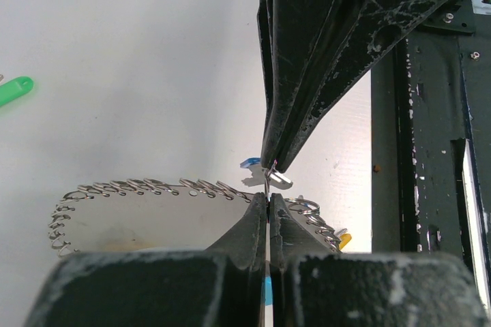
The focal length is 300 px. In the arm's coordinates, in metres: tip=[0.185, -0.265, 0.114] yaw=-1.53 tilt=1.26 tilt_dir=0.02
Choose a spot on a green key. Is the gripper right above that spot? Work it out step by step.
Green key: pixel (18, 86)
Where the gripper would land: (262, 232)
Error right in the picture ~ -0.228 m
Error up in the picture ~ 0.131 m
Picture right, in the arm's axes = (cos(yaw), sin(yaw)) = (cos(-1.53), sin(-1.53)) = (0.041, -0.999)
Picture up, in the arm's axes = (-sin(yaw), cos(yaw)) = (0.999, 0.041)
Move = error right * picture right + error up * picture up = -0.228 * (0.041, -0.999) + 0.131 * (0.999, 0.041) = (0.122, 0.233) m
Goal = tip + move = (0.185, -0.265) + (0.122, 0.233) = (0.307, -0.032) m
Length of the move = sqrt(0.122**2 + 0.233**2) = 0.263 m
Lined up (within 0.02 m)? 0.263 >= 0.02, so no
